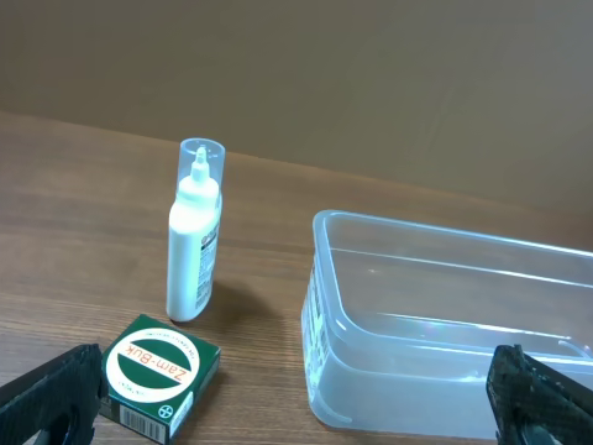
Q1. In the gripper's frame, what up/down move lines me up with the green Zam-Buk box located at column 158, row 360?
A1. 11.7 cm down

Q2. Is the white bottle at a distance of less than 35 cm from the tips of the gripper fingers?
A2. yes

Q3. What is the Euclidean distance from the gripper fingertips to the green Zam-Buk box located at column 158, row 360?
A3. 18.7 cm

